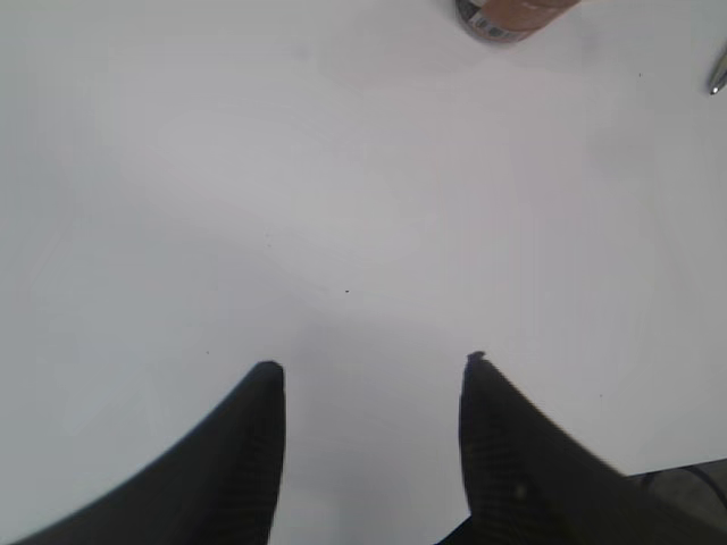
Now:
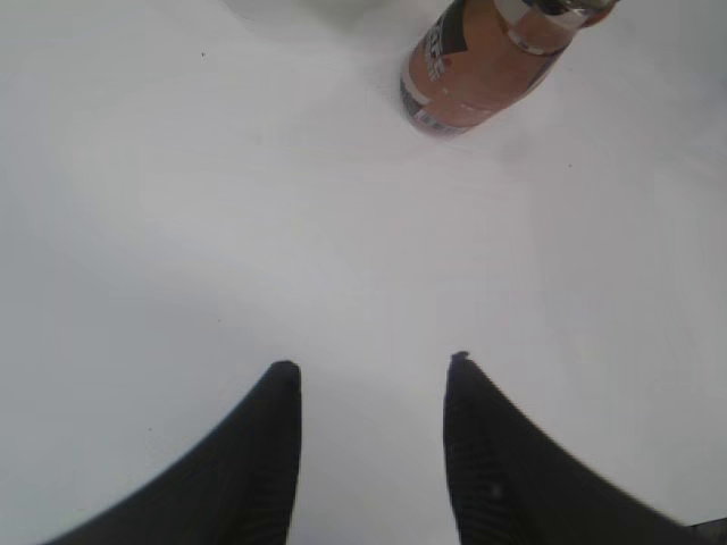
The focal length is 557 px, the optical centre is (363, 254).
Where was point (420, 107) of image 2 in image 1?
[476, 9]
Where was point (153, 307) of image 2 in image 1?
[208, 235]
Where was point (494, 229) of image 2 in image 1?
[558, 145]
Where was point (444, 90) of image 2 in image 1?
out of view
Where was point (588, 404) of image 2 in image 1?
[657, 328]
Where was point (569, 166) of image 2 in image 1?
[643, 72]
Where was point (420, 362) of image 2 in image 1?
[478, 287]
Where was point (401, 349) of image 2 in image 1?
[458, 274]
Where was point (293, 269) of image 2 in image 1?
[345, 194]
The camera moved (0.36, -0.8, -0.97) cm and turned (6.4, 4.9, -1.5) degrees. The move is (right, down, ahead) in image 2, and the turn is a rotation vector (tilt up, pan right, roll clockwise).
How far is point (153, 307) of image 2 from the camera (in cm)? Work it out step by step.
Same point in image 1: (208, 235)
Lens distortion: small
With the camera's turn undone = (208, 235) rotated by (-6.4, -4.9, 1.5) degrees = (155, 293)
Parallax in y = 293 - 307 = -14 px
Pixels from centre = 293 - 254 = 39 px
Depth = (focal length · move down - pixels from centre · move ahead) / parallax = (557 · (-0.8) - 39 · (-0.97)) / (-14) = (-445.6 - (-37.83)) / (-14) = -407.77 / (-14) = 29.1 cm
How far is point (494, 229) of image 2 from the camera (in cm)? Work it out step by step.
Same point in image 1: (558, 145)
Lens distortion: small
With the camera's turn undone = (558, 145) rotated by (-6.4, -4.9, 1.5) degrees = (505, 215)
Parallax in y = 215 - 229 = -14 px
Pixels from centre = 215 - 254 = -39 px
Depth = (focal length · move down - pixels from centre · move ahead) / parallax = (557 · (-0.8) - (-39) · (-0.97)) / (-14) = (-445.6 - 37.83) / (-14) = -483.43 / (-14) = 34.5 cm
